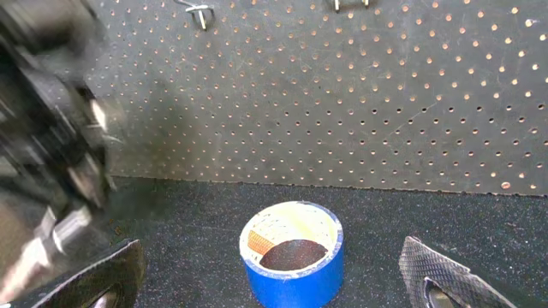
Suppose the planner mirrors the frame horizontally. Which side, right or left, holds the pegboard at column 360, row 102? Answer: left
Which way should the pegboard at column 360, row 102 slide to get farther from the centre of the photo, right or left? Answer: right
